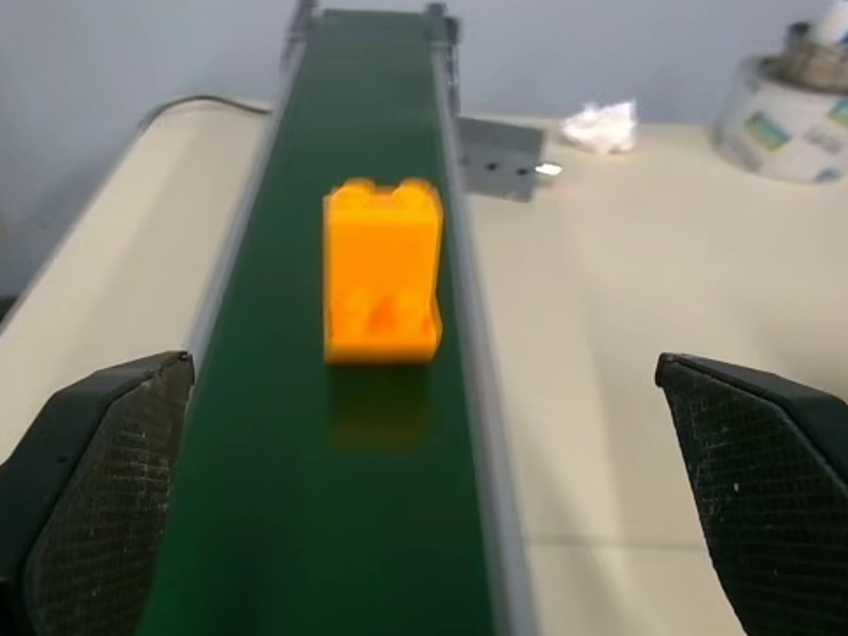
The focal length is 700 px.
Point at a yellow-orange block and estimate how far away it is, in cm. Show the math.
Location: (384, 272)
Edges: (382, 188), (382, 361)
Apparent size = 361 − 188 = 173 px
Real size ≈ 4.8 cm
Distance = focal length × real size / apparent size = 700 × 4.8 / 173 = 19.4 cm
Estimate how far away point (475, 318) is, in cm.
21.7
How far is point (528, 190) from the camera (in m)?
0.441
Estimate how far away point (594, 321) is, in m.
0.348
